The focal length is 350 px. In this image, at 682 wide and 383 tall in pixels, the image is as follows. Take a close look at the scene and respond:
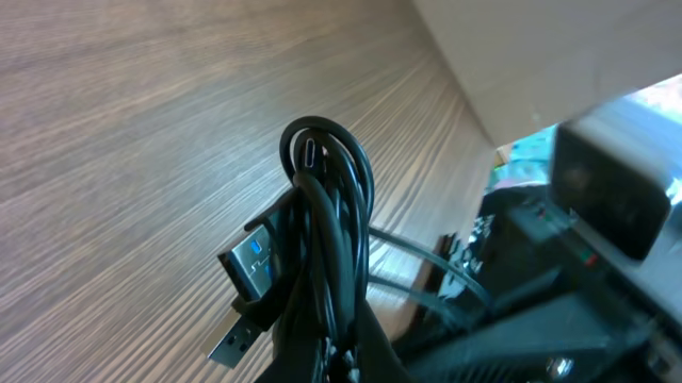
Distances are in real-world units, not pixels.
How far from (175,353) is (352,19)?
49.7 centimetres

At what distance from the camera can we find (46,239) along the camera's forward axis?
0.673 feet

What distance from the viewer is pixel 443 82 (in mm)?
717

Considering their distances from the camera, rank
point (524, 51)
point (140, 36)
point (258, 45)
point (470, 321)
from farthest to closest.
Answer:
point (524, 51) > point (258, 45) > point (140, 36) > point (470, 321)

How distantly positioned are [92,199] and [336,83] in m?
0.313

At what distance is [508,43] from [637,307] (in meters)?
0.716

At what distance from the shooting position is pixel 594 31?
63.8 centimetres

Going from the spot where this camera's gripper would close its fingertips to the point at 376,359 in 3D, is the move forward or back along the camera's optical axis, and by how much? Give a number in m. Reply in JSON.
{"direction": "back", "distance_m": 0.034}

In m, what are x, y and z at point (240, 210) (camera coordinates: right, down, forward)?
(-0.088, 0.015, 0.301)

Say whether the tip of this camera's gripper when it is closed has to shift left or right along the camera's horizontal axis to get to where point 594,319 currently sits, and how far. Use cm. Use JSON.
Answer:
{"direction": "right", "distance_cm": 9.1}

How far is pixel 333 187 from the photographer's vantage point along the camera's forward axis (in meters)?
0.096

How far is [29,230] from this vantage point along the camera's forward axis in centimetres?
20.1

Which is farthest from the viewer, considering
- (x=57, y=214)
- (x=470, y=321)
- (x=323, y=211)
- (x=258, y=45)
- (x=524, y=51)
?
(x=524, y=51)

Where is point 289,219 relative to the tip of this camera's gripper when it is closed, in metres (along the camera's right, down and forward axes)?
(-0.013, -0.026, 0.000)

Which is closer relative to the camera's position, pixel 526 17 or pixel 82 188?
pixel 82 188

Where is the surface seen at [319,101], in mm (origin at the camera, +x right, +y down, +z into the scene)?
(-27, -110, 418)

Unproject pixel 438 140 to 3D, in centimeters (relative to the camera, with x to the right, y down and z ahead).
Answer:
(17.3, -9.2, 61.6)

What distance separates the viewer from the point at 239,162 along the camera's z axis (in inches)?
12.39

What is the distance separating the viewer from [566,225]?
0.158 m

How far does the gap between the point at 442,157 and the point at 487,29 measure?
317mm

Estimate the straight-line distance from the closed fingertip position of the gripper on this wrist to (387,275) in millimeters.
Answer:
331

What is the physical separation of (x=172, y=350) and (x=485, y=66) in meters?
0.769

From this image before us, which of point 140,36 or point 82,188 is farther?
point 140,36

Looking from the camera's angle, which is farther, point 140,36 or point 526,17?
point 526,17

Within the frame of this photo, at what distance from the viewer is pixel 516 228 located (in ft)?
0.510

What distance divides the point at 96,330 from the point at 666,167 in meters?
0.280

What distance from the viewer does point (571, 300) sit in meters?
0.127
